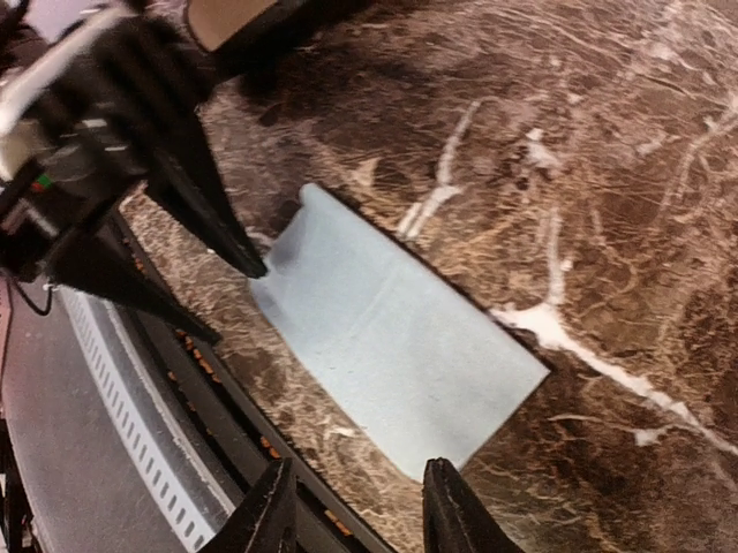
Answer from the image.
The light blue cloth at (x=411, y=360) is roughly 7 centimetres across.
